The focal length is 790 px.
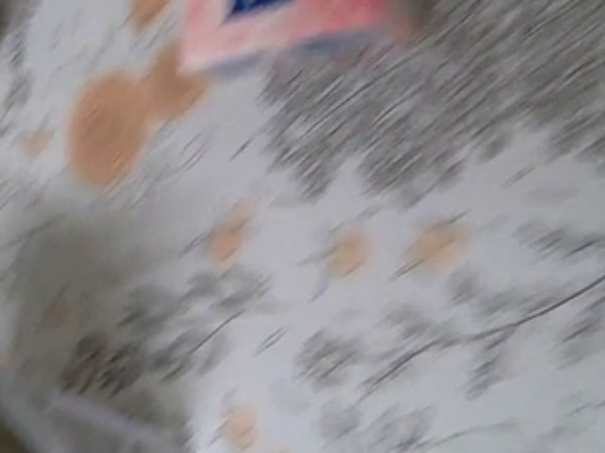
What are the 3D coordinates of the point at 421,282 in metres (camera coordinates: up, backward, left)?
(-0.016, -0.234, -0.034)

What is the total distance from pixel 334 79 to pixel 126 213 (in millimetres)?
99

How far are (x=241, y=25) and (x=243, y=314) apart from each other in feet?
0.311

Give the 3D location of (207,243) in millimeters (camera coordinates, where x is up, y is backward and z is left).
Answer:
(-6, -277, 34)

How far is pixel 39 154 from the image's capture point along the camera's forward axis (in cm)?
33.1

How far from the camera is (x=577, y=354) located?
0.690 feet

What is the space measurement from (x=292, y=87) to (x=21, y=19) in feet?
0.520

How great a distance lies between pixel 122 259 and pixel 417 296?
12.1cm

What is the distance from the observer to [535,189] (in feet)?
0.723

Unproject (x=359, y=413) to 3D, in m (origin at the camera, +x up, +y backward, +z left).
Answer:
(-0.056, -0.241, -0.016)

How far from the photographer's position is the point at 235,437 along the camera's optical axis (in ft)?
0.861

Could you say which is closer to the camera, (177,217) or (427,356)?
(427,356)

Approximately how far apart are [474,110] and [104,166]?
0.150m

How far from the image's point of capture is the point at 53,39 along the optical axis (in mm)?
334

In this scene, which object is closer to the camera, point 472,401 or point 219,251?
point 472,401

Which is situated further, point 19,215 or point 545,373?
point 19,215

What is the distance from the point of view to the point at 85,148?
31.6cm

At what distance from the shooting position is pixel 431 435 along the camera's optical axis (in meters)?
0.228

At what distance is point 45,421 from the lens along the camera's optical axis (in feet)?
0.757

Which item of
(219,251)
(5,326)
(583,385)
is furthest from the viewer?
(5,326)

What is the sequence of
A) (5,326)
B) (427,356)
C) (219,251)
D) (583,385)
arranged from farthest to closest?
(5,326)
(219,251)
(427,356)
(583,385)

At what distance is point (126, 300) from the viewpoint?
0.968 ft

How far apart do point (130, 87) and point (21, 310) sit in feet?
0.350
